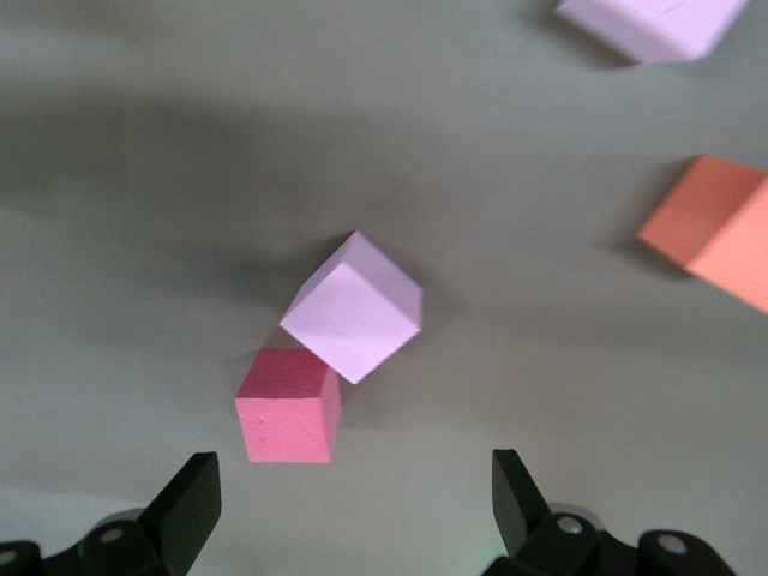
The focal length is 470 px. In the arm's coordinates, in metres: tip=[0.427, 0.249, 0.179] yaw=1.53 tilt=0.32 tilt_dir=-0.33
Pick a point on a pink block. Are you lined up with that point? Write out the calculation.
Pink block: at (355, 311)
Spot straight below the gripper: (385, 306)
Error right in the picture ≈ -0.018 m
Error up in the picture ≈ -0.004 m
Picture right, in the arm's axes = (cos(yaw), sin(yaw)) = (cos(1.53), sin(1.53)) = (0.041, 0.999)
Picture up, in the arm's axes = (-sin(yaw), cos(yaw)) = (-0.999, 0.041)
Move = error right × picture right + error up × picture up = -0.018 × (0.041, 0.999) + (-0.004) × (-0.999, 0.041) = (0.003, -0.018) m
New position = tip + move = (0.427, 0.249) + (0.003, -0.018) = (0.430, 0.231) m
Distance to move = √(0.003² + (-0.018)²) = 0.018 m
Lined up (within 0.02 m)? 0.018 < 0.02, so yes
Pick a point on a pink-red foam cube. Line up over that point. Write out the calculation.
Pink-red foam cube: at (708, 227)
Spot straight below the gripper: (385, 306)
Error right in the picture ≈ 0.173 m
Error up in the picture ≈ 0.050 m
Picture right, in the arm's axes = (cos(yaw), sin(yaw)) = (cos(1.53), sin(1.53)) = (0.041, 0.999)
Picture up, in the arm's axes = (-sin(yaw), cos(yaw)) = (-0.999, 0.041)
Move = error right × picture right + error up × picture up = 0.173 × (0.041, 0.999) + 0.050 × (-0.999, 0.041) = (-0.043, 0.175) m
New position = tip + move = (0.427, 0.249) + (-0.043, 0.175) = (0.384, 0.424) m
Distance to move = √((-0.043)² + 0.175²) = 0.180 m
Already lined up (within 0.02 m)? 0.180 ≥ 0.02, so no
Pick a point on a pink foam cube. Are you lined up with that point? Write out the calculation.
Pink foam cube: at (654, 30)
Spot straight below the gripper: (385, 306)
Error right in the picture ≈ 0.124 m
Error up in the picture ≈ 0.143 m
Picture right, in the arm's axes = (cos(yaw), sin(yaw)) = (cos(1.53), sin(1.53)) = (0.041, 0.999)
Picture up, in the arm's axes = (-sin(yaw), cos(yaw)) = (-0.999, 0.041)
Move = error right × picture right + error up × picture up = 0.124 × (0.041, 0.999) + 0.143 × (-0.999, 0.041) = (-0.138, 0.130) m
New position = tip + move = (0.427, 0.249) + (-0.138, 0.130) = (0.289, 0.379) m
Distance to move = √((-0.138)² + 0.130²) = 0.190 m
Lined up (within 0.02 m)? 0.190 ≥ 0.02, so no
